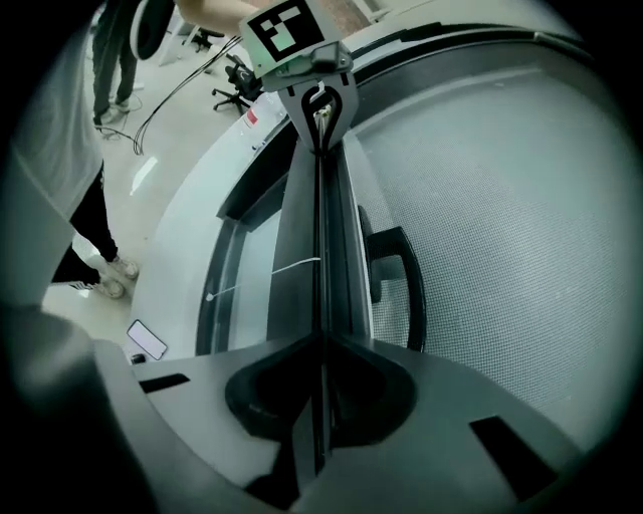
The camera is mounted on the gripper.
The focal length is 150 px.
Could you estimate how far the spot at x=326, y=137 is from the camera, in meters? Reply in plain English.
The spot at x=326, y=137 lies at roughly 0.177 meters from the camera.

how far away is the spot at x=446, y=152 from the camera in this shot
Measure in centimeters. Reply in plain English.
The spot at x=446, y=152 sits 15.9 centimeters from the camera.

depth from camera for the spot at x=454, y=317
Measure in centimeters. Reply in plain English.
From the viewpoint of this photo, the spot at x=454, y=317 is 11.3 centimeters away.

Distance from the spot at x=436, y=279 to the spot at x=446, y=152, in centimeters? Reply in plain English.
The 3D distance between the spot at x=446, y=152 and the spot at x=436, y=279 comes to 19.1 centimeters.

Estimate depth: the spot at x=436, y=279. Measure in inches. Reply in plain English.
Measured from the camera, the spot at x=436, y=279 is 5.3 inches away.

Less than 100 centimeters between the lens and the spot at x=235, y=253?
yes

